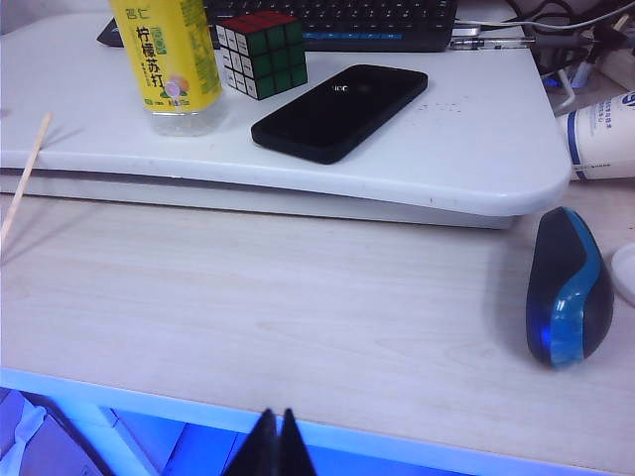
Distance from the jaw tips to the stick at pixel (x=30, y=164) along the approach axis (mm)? 278 mm.
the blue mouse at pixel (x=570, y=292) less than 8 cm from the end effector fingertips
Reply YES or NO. NO.
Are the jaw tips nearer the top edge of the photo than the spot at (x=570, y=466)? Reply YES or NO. YES.
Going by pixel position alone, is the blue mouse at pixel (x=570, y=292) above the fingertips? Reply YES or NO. YES.
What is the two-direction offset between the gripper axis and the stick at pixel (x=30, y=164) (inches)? Go 9.3 in left and 2.4 in down.
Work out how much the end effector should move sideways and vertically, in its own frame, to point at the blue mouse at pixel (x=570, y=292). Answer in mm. Shift 126 mm right and 55 mm down.
